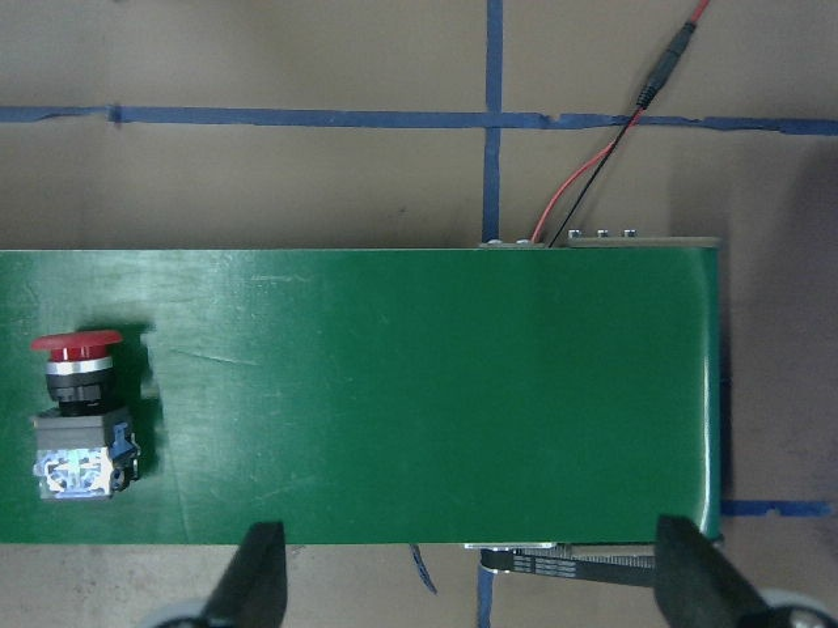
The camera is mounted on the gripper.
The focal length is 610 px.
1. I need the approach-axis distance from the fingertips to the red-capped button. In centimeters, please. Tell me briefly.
14 cm in the pointing direction.
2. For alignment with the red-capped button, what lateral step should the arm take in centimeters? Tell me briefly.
18 cm left or so.
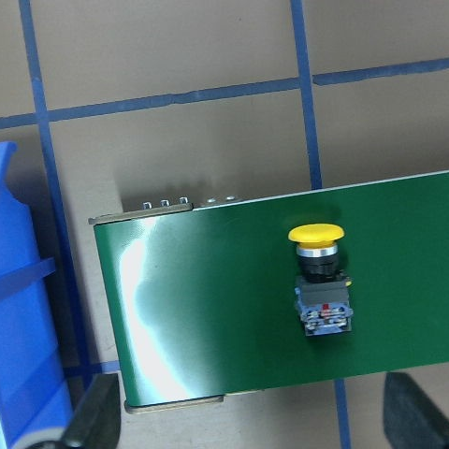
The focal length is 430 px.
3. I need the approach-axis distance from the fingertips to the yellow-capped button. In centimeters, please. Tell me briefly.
17 cm in the pointing direction.
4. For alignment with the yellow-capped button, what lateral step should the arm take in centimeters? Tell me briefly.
6 cm right or so.
